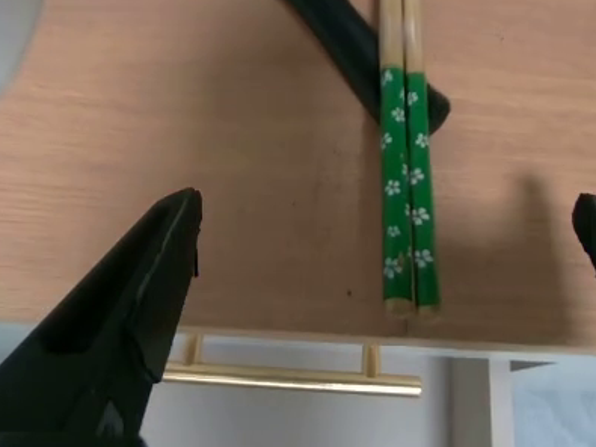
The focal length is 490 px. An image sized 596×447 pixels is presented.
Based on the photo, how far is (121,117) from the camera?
16.7cm

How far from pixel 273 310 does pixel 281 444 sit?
0.422 meters

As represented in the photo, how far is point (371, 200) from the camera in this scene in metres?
0.155

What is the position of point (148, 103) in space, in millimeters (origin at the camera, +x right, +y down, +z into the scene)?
(-48, -40, 168)

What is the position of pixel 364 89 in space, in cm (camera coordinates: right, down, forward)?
(2.3, -4.5, 16.5)

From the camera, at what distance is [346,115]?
0.543 ft

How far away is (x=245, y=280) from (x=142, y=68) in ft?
0.271

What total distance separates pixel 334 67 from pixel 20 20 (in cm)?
10.5

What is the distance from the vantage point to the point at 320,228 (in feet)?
0.498

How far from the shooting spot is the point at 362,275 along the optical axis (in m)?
0.146

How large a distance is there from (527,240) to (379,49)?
0.269 feet

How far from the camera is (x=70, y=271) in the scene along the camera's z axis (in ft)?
0.488

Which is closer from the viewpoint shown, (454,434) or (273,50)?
(273,50)

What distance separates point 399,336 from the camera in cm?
14.0

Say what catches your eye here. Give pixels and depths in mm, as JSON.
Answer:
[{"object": "black spoon", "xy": [329, 23], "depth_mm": 171}]

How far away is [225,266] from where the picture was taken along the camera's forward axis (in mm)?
149

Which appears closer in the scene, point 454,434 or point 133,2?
point 133,2
